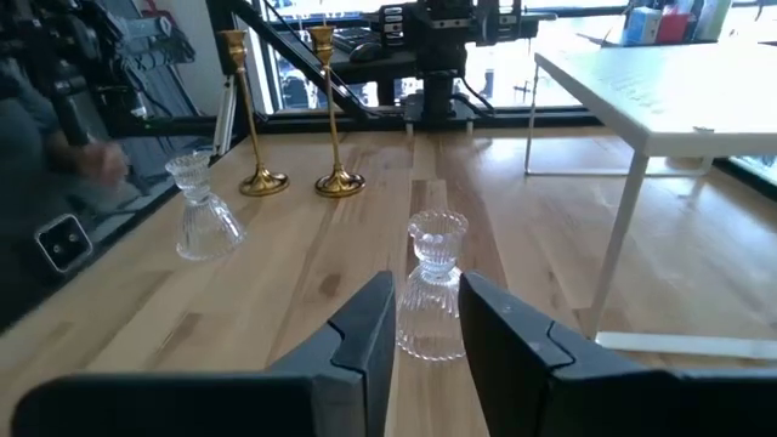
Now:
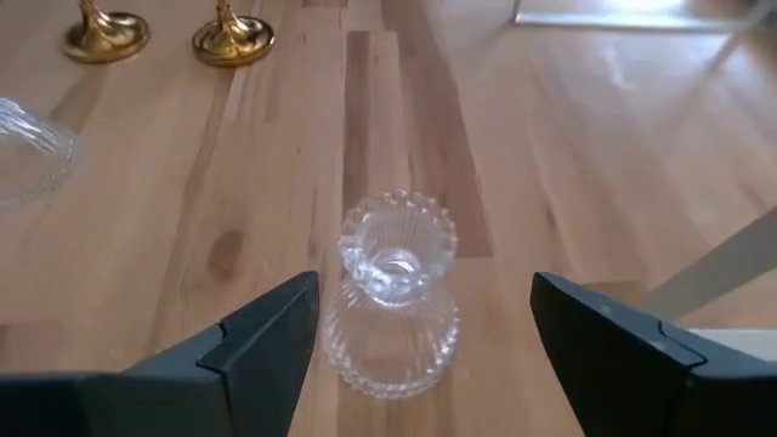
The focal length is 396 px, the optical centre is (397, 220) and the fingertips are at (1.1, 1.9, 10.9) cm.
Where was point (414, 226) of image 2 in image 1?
[446, 224]
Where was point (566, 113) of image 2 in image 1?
[563, 219]
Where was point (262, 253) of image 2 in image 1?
[354, 284]
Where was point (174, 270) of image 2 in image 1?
[298, 291]
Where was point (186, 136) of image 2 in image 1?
[308, 230]
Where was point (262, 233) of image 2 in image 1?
[354, 275]
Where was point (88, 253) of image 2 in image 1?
[247, 282]
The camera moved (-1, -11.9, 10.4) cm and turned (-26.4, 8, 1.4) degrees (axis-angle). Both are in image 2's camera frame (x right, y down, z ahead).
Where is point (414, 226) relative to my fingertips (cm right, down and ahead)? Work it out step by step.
Match in image 1: (446, 224)
Lens distortion: small
With the camera's turn undone = (446, 224) rotated by (26.4, -8, -1.4) degrees = (389, 28)
Parallax in y = 28 - 226 = -198 px
Pixels from centre = 28 - 220 = -192 px
Depth = (focal length * move down - pixels from centre * move ahead) / parallax = (396 * (-11.9) - (-192) * 10.4) / (-198) = (-4712.4 - (-1996.8)) / (-198) = -2715.6 / (-198) = 13.7 cm
Right of the camera = (x - centre x) * depth / focal length = (414 - 397) * 13.7 / 396 = 0.6 cm
Down from the camera = (y - centre y) * depth / focal length = (226 - 220) * 13.7 / 396 = 0.2 cm
Offset = (right, down, depth) - fingertips = (0.6, 0.2, 13.7) - (1.1, 1.9, 10.9) = (-0.5, -1.7, 2.8) cm
Is that point where the fingertips would close? no
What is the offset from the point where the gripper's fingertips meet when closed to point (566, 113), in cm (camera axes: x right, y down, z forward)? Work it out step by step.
Match in image 1: (563, 219)
Lens distortion: small
With the camera's turn undone = (563, 219) rotated by (26.4, -8, -1.4) degrees = (513, 23)
Parallax in y = 23 - 113 = -90 px
Pixels from centre = 23 - 220 = -197 px
Depth = (focal length * move down - pixels from centre * move ahead) / parallax = (396 * (-11.9) - (-197) * 10.4) / (-90) = (-4712.4 - (-2048.8)) / (-90) = -2663.6 / (-90) = 29.6 cm
Right of the camera = (x - centre x) * depth / focal length = (566 - 397) * 29.6 / 396 = 12.6 cm
Down from the camera = (y - centre y) * depth / focal length = (113 - 220) * 29.6 / 396 = -8.0 cm
Offset = (right, down, depth) - fingertips = (12.6, -8.0, 29.6) - (1.1, 1.9, 10.9) = (11.5, -9.9, 18.7) cm
Is that point where the fingertips would close? no
